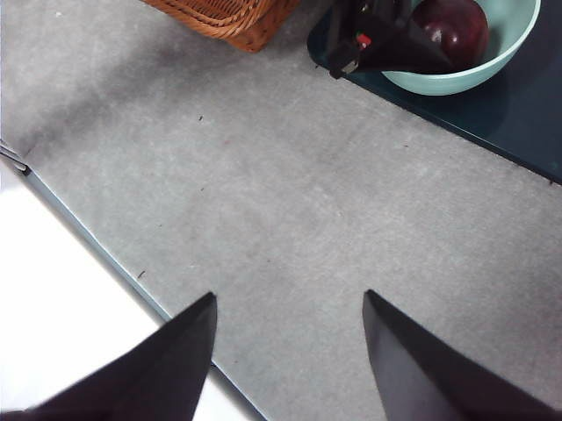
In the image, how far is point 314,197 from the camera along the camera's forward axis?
325 mm

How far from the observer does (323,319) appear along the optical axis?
29.1cm

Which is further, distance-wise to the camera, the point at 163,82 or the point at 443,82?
the point at 163,82

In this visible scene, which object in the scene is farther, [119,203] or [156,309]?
[119,203]

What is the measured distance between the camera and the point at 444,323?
26.8cm

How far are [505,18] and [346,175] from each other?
0.166m

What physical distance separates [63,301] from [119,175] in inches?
5.00

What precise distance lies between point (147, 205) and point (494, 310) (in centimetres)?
29.8

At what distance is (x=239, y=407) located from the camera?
28.8 centimetres

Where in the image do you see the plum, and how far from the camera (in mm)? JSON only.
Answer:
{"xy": [451, 27], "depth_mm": 270}

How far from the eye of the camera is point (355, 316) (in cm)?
28.5

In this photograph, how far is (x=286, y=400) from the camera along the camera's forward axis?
0.917ft

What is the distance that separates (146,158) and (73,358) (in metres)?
0.190

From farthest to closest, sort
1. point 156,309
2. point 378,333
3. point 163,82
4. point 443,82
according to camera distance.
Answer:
point 163,82 → point 156,309 → point 443,82 → point 378,333

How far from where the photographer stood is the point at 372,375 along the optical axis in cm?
27.0

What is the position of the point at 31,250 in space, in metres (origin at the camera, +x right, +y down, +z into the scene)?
(-0.255, 0.041, 0.395)

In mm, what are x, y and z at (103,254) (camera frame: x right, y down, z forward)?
(-172, 42, 370)

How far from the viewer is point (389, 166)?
0.316 m
